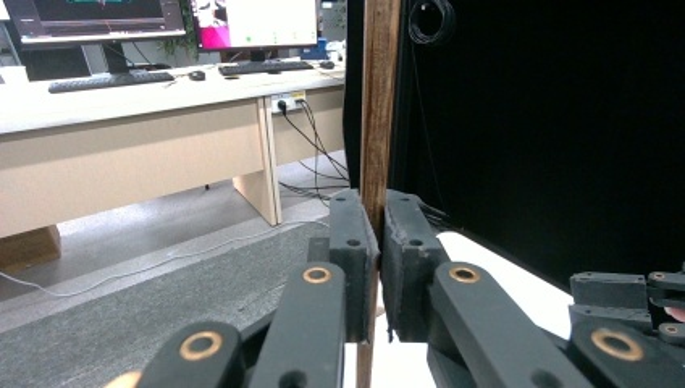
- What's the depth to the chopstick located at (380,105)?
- It's 3.5 inches away.
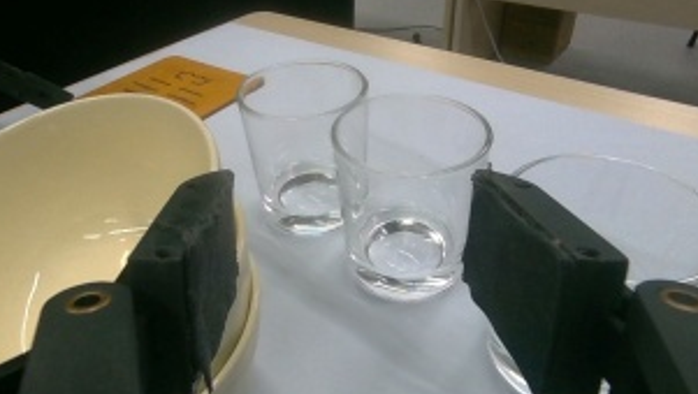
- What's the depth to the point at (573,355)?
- It's 3.1 inches away.
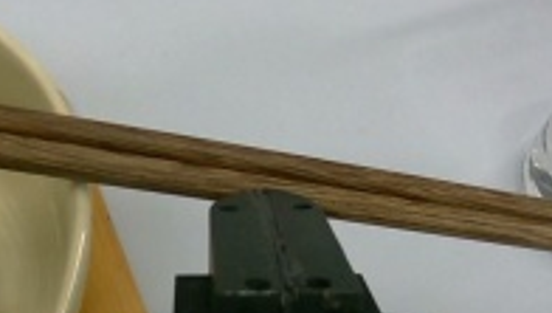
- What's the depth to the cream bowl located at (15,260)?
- It's 5.9 inches away.
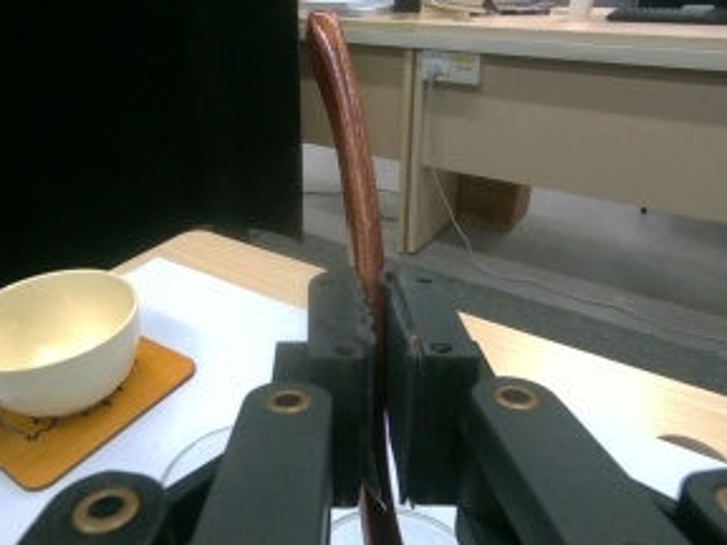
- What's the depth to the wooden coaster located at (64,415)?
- It's 13.8 inches away.
